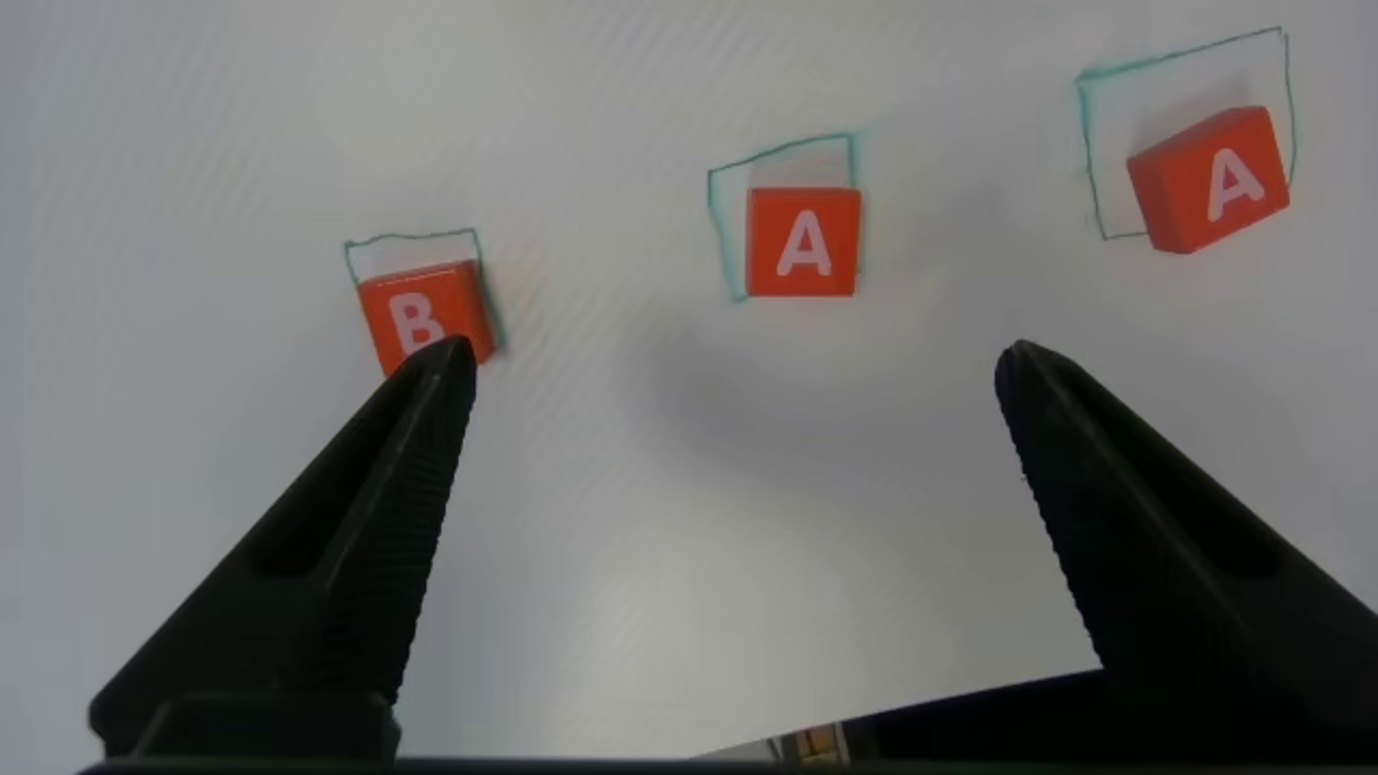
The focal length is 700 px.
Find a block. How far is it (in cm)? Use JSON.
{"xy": [1208, 175], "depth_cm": 18.6}
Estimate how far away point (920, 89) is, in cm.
19.2
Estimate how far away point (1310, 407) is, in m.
0.223
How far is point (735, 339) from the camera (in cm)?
21.4
